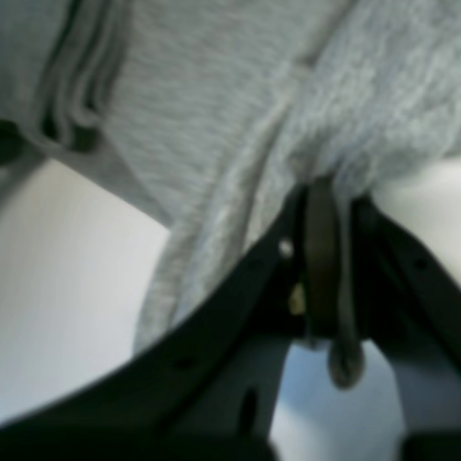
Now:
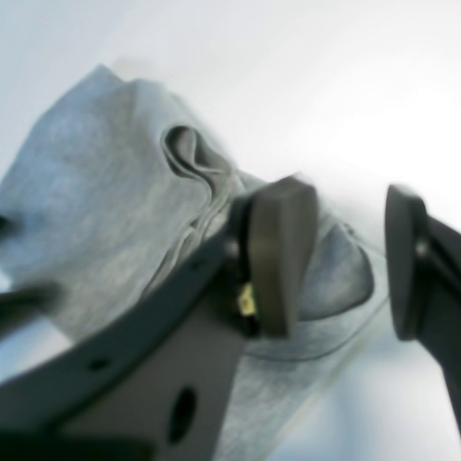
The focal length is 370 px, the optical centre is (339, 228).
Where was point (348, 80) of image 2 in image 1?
out of view
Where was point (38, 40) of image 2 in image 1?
out of view
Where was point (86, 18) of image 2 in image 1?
out of view
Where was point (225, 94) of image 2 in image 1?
out of view
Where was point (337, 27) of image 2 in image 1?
out of view
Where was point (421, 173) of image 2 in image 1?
out of view
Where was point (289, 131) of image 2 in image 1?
out of view
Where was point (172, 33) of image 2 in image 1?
out of view
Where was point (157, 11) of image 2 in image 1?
out of view
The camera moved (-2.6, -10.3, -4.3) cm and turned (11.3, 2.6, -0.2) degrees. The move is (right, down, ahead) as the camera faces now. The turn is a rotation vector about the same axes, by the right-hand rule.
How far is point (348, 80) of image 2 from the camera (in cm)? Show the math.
In image 1: out of view, so can't triangulate
Estimated depth ≈ 24.7 cm
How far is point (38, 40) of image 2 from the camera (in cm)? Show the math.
In image 1: out of view, so can't triangulate
Estimated depth ≈ 34.4 cm
